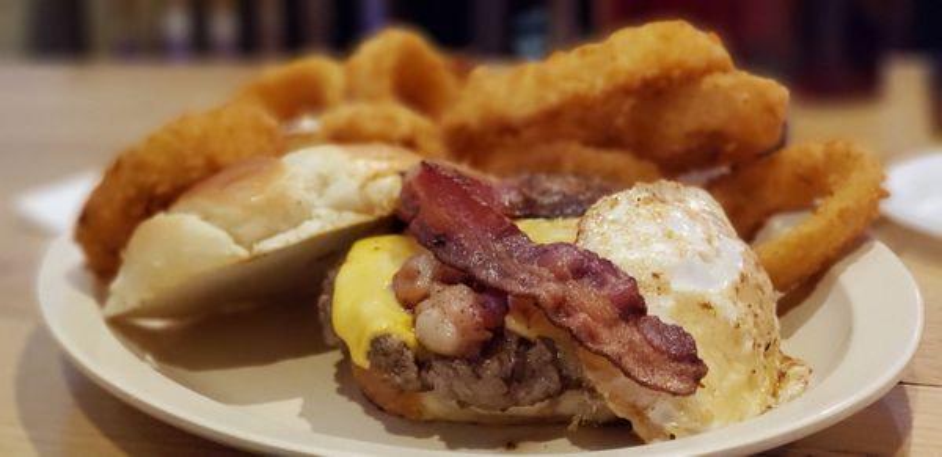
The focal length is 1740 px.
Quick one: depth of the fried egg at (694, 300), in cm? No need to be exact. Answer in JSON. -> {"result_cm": 51}
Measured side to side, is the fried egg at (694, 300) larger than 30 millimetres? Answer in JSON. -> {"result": true}
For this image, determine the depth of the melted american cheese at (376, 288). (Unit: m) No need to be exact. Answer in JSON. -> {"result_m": 0.54}
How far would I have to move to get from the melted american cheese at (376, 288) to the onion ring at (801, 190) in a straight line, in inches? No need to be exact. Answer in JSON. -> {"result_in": 7}
